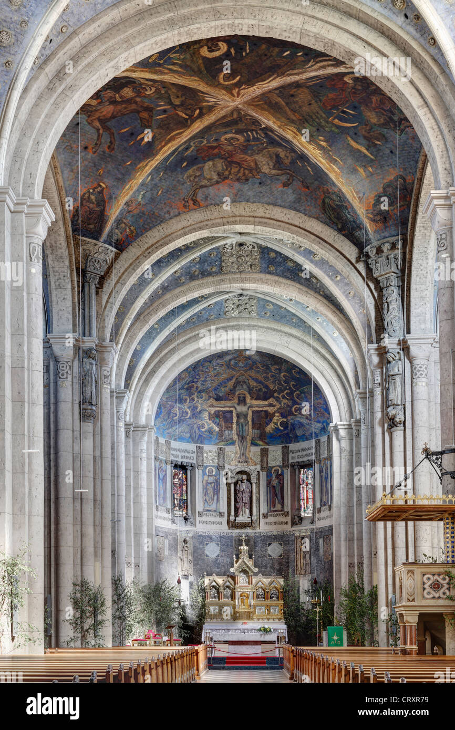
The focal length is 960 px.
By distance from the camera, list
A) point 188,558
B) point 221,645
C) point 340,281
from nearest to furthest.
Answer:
point 340,281 → point 221,645 → point 188,558

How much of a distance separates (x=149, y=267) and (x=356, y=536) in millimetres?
10425

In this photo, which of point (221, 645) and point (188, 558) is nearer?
point (221, 645)

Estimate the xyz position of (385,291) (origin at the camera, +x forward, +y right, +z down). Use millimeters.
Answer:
(22219, 3651, -1689)

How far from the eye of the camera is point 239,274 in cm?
2888

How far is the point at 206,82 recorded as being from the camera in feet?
63.8

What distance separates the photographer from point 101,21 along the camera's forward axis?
15.0 metres

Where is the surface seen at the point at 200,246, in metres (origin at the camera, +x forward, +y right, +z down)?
(27.11, -0.76, -3.35)

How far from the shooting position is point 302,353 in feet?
109

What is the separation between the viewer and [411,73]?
1511 cm

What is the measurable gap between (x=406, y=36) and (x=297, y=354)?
19.2m

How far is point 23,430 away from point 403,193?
1114cm

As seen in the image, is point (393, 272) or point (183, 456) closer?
point (393, 272)

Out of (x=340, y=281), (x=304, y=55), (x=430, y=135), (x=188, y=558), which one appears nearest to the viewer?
(x=430, y=135)

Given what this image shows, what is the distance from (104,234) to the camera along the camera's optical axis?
22078mm

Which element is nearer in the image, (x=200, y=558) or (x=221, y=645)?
(x=221, y=645)

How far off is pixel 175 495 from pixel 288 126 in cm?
1938

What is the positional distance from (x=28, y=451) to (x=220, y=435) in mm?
25490

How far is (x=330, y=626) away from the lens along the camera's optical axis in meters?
25.2

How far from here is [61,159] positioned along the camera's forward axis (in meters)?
19.5

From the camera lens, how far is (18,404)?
1310cm

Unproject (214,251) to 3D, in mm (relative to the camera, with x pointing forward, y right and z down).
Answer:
(28344, -378, -3344)

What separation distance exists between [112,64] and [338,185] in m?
7.52
